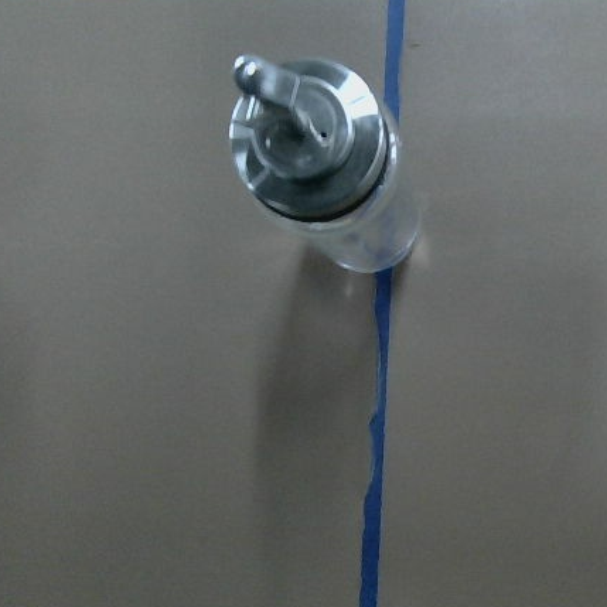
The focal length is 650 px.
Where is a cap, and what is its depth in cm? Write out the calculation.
Location: (309, 129)
Endpoints: (229, 135), (384, 144)
Size in the image = √((384 − 229)² + (144 − 135)²) = 155 px
Real size ≈ 5.4 cm
Distance = focal length × real size ÷ size in the image = 650 × 5.4 ÷ 155 = 22.6 cm
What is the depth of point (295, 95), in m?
0.208
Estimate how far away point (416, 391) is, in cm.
37.2
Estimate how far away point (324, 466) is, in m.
0.372
